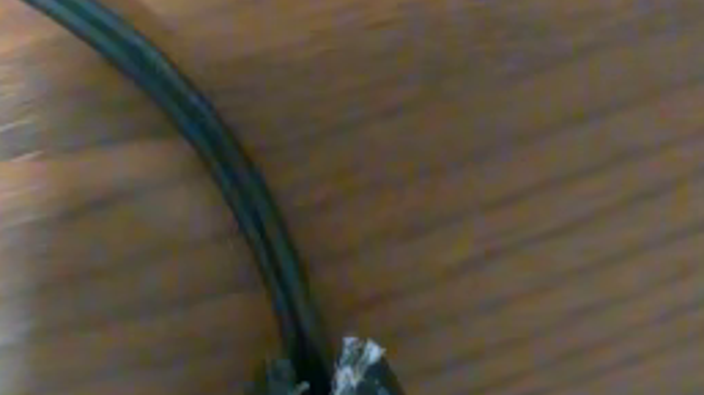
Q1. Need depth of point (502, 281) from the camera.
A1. about 10.0 centimeters

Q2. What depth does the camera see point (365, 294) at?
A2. about 10.0 centimeters

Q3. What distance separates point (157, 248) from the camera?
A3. about 10.0 centimeters

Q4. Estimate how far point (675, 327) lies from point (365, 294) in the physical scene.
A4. about 3.4 centimeters

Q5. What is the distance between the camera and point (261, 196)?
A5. about 9.9 centimeters

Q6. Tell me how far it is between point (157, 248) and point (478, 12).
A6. about 4.5 centimeters

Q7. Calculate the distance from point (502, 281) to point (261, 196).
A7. about 2.8 centimeters

